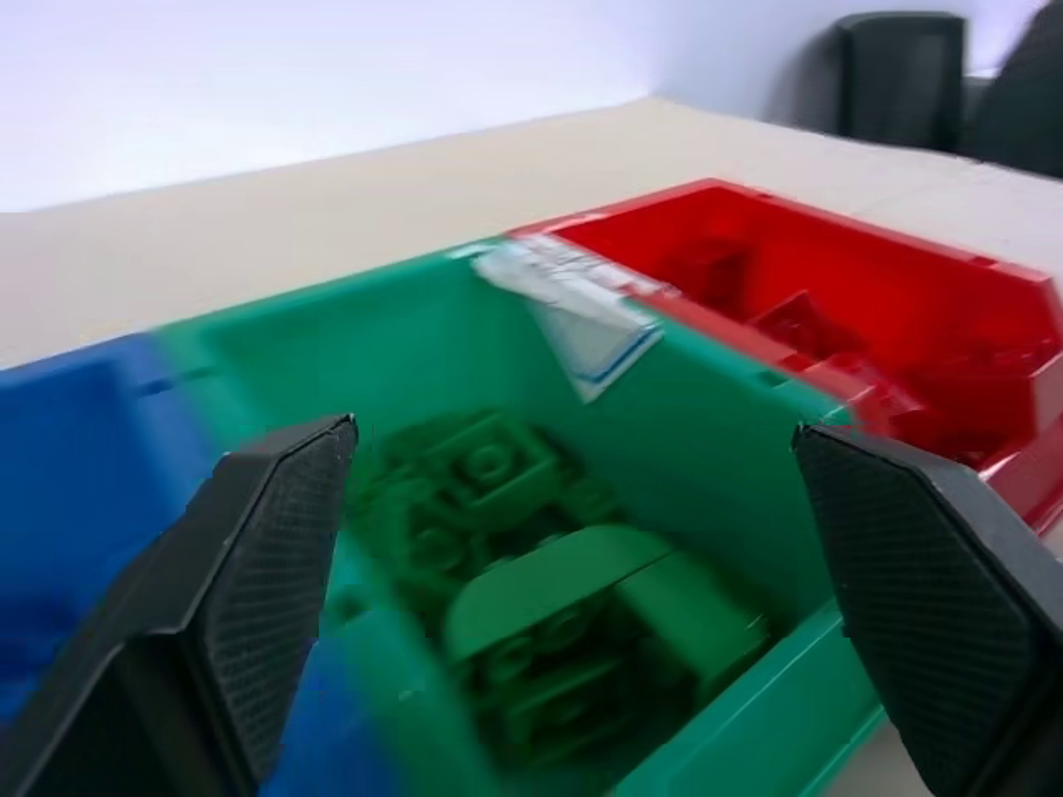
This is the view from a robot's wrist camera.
Q1. I'm curious how long the green bricks is. Measure in cm.
A1. 7.1 cm

Q2. How wide is the green bricks, for grasping purposes (cm)?
A2. 5.0 cm

